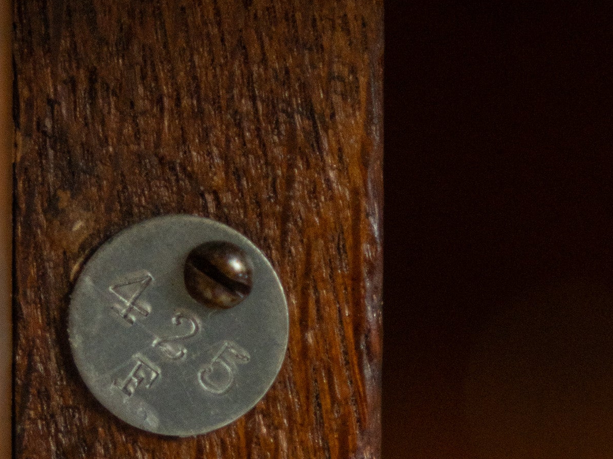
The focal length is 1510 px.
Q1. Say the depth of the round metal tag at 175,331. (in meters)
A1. Around 0.138 m

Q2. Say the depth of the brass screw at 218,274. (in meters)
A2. Around 0.135 m

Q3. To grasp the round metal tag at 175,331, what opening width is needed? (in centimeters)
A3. Around 2.0 cm

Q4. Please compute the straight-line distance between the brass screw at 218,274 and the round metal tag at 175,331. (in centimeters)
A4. Around 0.7 cm

